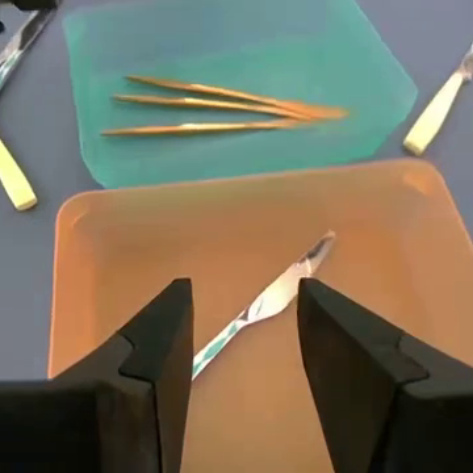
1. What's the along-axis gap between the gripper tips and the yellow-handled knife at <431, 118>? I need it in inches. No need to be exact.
12 in
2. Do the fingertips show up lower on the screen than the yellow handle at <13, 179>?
yes
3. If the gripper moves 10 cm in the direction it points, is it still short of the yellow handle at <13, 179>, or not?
yes
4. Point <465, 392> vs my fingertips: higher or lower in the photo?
lower
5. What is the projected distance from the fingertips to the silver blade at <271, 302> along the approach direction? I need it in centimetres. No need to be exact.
17 cm
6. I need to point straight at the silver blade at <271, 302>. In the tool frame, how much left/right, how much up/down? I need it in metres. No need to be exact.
0.04 m to the right, 0.10 m down
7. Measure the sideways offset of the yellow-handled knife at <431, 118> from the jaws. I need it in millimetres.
196 mm to the right
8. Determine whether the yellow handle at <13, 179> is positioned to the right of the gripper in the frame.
no
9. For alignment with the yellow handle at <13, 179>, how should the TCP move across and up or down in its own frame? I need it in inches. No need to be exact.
7 in to the left, 1 in down
